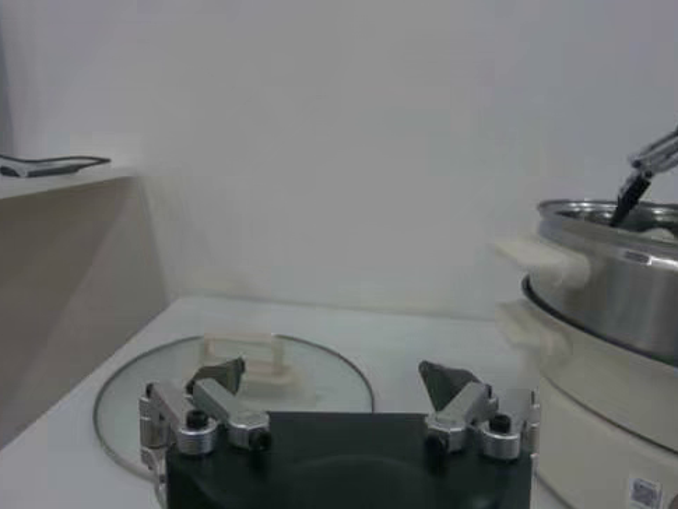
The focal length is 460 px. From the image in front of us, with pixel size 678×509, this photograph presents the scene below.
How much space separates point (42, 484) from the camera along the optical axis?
0.342m

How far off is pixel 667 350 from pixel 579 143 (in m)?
0.468

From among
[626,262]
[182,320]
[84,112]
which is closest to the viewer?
[626,262]

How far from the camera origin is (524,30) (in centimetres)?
63.9

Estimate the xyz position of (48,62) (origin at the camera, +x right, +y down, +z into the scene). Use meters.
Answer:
(-0.448, -0.296, 0.684)

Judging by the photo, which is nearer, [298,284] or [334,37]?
[334,37]

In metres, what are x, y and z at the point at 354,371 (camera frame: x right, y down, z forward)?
(0.018, 0.137, 0.543)

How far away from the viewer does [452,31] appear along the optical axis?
644mm

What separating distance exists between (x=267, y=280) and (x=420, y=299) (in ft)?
0.805

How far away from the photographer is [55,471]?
354 millimetres

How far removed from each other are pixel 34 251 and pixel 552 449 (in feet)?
2.641

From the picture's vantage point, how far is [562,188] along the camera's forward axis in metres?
0.682

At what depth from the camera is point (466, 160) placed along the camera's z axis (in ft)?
2.237

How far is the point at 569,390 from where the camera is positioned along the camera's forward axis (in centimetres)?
33.7

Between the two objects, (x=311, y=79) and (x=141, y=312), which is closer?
(x=311, y=79)

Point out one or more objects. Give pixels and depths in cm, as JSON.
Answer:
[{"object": "lid", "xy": [183, 364], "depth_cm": 52.2}, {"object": "steamer wall", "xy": [652, 299], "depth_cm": 28.3}]

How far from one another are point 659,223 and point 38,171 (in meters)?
0.649

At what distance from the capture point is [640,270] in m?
0.287
